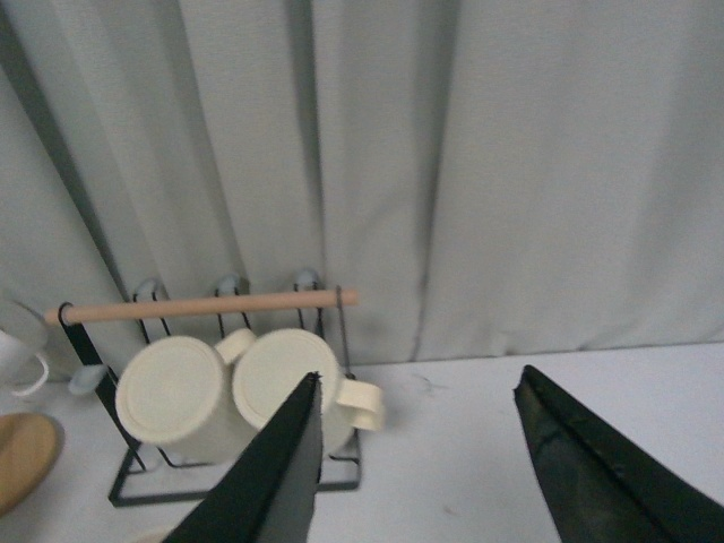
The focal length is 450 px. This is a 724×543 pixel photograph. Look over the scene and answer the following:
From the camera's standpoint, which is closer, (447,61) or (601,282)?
(447,61)

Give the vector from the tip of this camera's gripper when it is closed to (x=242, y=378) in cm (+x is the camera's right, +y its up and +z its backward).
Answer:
(-9.0, -4.7, -20.7)

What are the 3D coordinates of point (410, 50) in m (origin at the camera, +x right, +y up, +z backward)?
(0.032, 0.150, -0.297)

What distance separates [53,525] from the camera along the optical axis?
0.388 m

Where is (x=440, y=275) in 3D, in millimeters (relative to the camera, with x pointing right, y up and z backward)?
(72, 1, -413)

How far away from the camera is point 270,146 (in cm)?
32.2

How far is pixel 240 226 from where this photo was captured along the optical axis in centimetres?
36.7

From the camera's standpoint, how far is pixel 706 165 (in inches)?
13.88

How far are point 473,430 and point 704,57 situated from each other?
35.7 cm

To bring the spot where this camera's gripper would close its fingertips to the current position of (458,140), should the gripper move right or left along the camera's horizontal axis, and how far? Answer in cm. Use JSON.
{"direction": "right", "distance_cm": 6.2}

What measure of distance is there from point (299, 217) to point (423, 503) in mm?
268

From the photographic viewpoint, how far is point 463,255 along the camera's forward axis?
398 mm

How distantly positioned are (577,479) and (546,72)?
0.965 feet

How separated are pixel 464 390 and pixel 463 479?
0.103 metres

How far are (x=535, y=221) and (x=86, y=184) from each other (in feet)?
1.233

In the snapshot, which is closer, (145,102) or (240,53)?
(240,53)

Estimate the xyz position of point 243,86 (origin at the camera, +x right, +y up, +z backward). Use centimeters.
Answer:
(-7.8, 12.5, -29.3)

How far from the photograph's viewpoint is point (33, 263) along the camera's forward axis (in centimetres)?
38.6

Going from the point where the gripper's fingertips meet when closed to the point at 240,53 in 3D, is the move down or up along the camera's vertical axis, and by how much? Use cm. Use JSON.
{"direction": "up", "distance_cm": 16.2}

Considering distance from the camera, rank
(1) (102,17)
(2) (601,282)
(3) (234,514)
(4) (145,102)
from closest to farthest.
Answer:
(3) (234,514) < (1) (102,17) < (4) (145,102) < (2) (601,282)

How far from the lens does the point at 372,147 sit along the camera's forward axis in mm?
332

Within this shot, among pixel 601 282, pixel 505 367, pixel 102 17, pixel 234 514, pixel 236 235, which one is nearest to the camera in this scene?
pixel 234 514

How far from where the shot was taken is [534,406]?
0.090m

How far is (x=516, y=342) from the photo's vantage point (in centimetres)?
49.8

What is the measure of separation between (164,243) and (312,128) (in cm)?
16.2

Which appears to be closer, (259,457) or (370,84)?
(259,457)

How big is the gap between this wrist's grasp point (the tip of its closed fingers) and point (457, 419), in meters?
0.390
